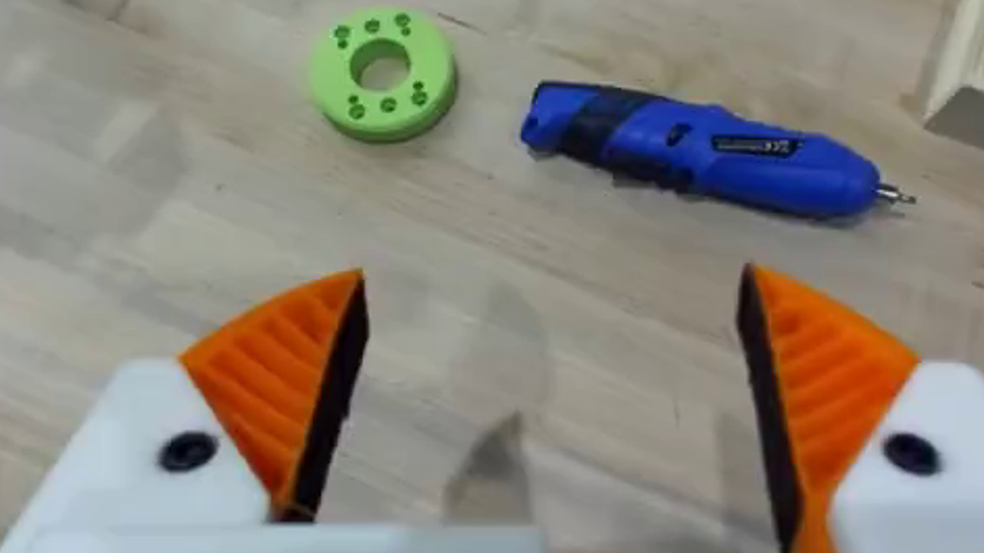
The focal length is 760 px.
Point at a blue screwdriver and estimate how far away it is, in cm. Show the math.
Pixel: (672, 142)
Endpoints: (529, 115), (897, 189)
Span in the image = √((897 - 529)² + (189 - 115)²) = 375 px
Actual span ≈ 22.2 cm
Depth = focal length × actual span / span in the image = 760 × 22.2 / 375 = 45.0 cm
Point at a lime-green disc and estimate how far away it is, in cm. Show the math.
Pixel: (388, 115)
Endpoints: (311, 75), (455, 75)
Span in the image = 455 - 311 = 144 px
Actual span ≈ 8.8 cm
Depth = focal length × actual span / span in the image = 760 × 8.8 / 144 = 46.4 cm
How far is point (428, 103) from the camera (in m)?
0.461
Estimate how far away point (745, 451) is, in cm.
41.4
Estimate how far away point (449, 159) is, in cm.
47.2
